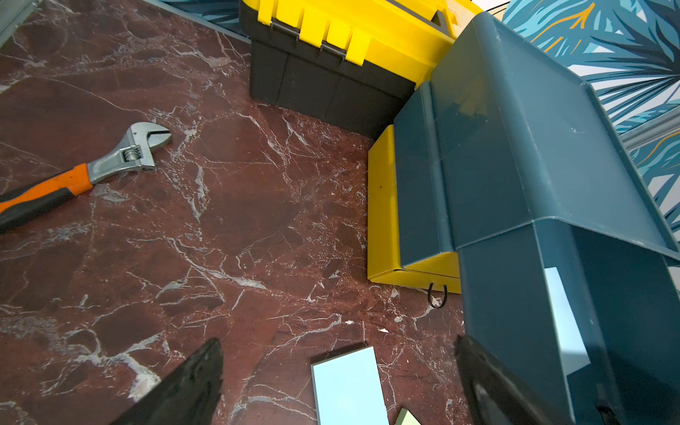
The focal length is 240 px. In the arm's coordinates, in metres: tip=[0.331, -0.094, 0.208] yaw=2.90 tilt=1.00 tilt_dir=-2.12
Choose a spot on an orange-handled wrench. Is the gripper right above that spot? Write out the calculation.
Orange-handled wrench: at (91, 173)
Where the gripper would land: (261, 341)
Gap right in the picture ≈ -0.188 m
Gap up in the picture ≈ 0.143 m
Picture right, in the arm's axes = (cos(yaw), sin(yaw)) = (cos(2.90), sin(2.90)) = (-0.971, 0.239)
Picture up, in the arm's axes = (-sin(yaw), cos(yaw)) = (-0.239, -0.971)
Move = gap right * picture right + gap up * picture up = -0.188 * (-0.971, 0.239) + 0.143 * (-0.239, -0.971) = (0.148, -0.184) m
New position = tip + move = (0.331, -0.094) + (0.148, -0.184) = (0.479, -0.278) m
Length of the move = sqrt(0.148^2 + (-0.184)^2) = 0.236 m
Lined up (within 0.02 m)? 0.236 >= 0.02, so no
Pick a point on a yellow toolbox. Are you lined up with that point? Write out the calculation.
Yellow toolbox: at (330, 37)
Where the gripper would land: (261, 341)
Gap right in the picture ≈ 0.012 m
Gap up in the picture ≈ 0.277 m
Picture right, in the arm's axes = (cos(yaw), sin(yaw)) = (cos(2.90), sin(2.90)) = (-0.971, 0.239)
Picture up, in the arm's axes = (-sin(yaw), cos(yaw)) = (-0.239, -0.971)
Move = gap right * picture right + gap up * picture up = 0.012 * (-0.971, 0.239) + 0.277 * (-0.239, -0.971) = (-0.078, -0.266) m
New position = tip + move = (0.331, -0.094) + (-0.078, -0.266) = (0.253, -0.360) m
Length of the move = sqrt((-0.078)^2 + (-0.266)^2) = 0.277 m
Lined up (within 0.02 m)? 0.277 >= 0.02, so no
